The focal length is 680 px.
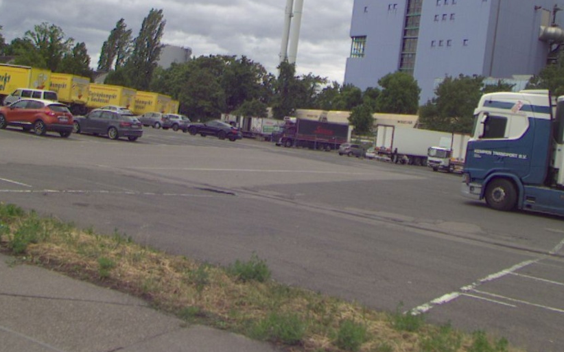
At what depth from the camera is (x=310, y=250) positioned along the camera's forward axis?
9529 mm

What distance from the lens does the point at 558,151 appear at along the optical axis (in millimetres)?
22307

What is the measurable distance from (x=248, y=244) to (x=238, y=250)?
0.69 metres

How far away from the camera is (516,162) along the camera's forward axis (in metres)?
22.7

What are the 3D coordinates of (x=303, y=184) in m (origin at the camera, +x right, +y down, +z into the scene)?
(0.71, 0.25, 23.56)

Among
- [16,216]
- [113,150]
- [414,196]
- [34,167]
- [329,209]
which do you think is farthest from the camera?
[113,150]

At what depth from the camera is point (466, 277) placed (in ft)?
30.2

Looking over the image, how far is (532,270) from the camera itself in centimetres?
1131

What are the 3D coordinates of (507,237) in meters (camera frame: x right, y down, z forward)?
(5.48, 1.41, 17.06)

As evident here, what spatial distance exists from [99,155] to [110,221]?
15.7 meters

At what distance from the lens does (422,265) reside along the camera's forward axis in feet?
31.7

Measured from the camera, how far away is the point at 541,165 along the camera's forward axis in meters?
22.4

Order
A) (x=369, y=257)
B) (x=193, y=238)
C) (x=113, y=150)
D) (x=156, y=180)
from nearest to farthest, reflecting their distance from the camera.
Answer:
(x=193, y=238)
(x=369, y=257)
(x=156, y=180)
(x=113, y=150)

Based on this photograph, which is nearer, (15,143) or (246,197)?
(246,197)

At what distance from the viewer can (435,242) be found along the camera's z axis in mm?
13737

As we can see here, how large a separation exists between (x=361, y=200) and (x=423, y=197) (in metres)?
4.47

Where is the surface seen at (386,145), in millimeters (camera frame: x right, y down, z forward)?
(11623, -3340, 76907)

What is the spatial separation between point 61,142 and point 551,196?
18874mm

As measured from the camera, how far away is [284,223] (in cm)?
1249

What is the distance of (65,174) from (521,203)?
1464 cm

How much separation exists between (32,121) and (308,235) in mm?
22331

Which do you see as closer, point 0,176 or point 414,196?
point 0,176

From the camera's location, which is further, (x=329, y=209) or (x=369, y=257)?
(x=329, y=209)
